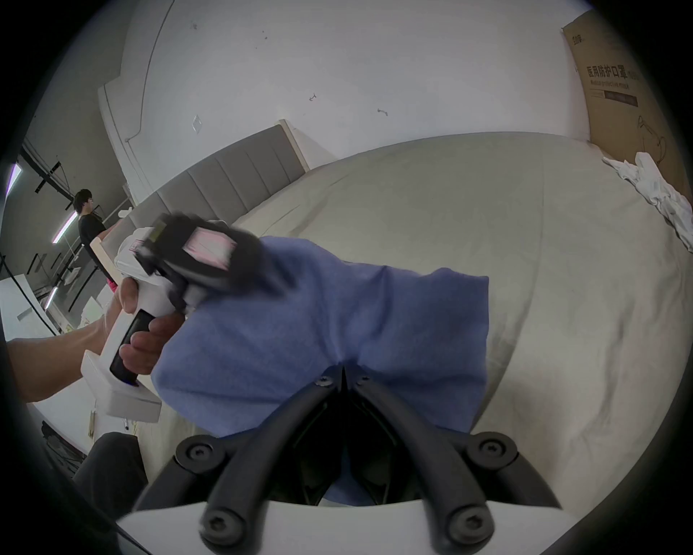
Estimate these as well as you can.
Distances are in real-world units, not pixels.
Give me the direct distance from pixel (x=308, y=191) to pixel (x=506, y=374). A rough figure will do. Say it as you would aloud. Sixty-three centimetres
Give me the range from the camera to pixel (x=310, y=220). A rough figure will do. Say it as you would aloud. Thirty-seven centimetres
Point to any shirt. (x=338, y=329)
